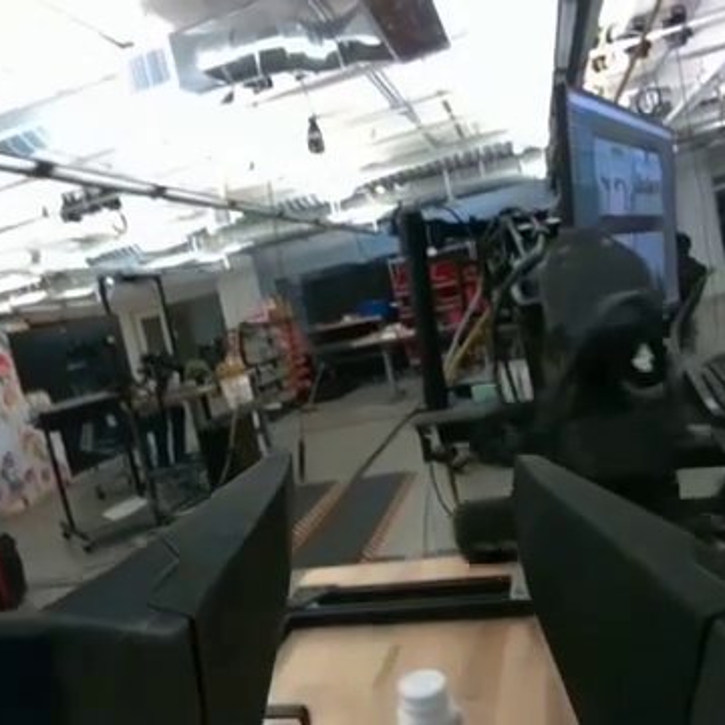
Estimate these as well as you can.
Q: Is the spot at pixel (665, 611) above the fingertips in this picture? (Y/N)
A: N.
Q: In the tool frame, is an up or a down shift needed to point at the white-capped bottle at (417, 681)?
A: Down.
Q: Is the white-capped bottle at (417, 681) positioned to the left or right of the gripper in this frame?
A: Right.
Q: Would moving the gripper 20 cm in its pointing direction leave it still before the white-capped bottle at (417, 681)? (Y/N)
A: Y.
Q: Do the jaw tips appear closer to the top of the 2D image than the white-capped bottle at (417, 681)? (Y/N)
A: Y.
